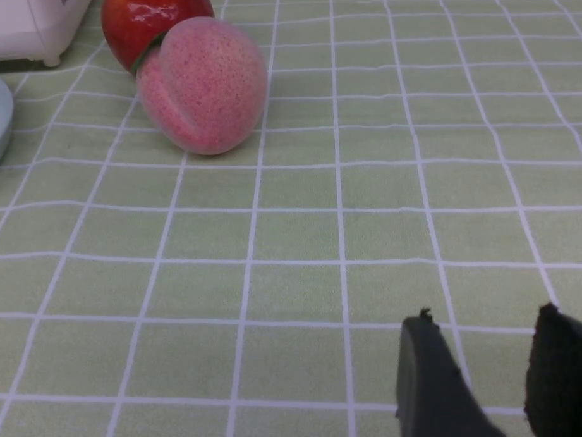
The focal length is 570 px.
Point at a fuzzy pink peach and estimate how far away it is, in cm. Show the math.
Location: (201, 77)
Opposite edges: (165, 135), (248, 36)
Size in pixels = sqrt((248 - 165)**2 + (135 - 36)**2) = 129 px
Real size ~ 7.7 cm
Depth = focal length * real size / size in pixels = 570 * 7.7 / 129 = 34.0 cm
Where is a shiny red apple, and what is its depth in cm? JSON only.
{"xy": [145, 6], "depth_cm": 38.9}
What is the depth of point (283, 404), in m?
0.243
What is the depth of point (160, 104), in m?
0.337
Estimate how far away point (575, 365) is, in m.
0.092
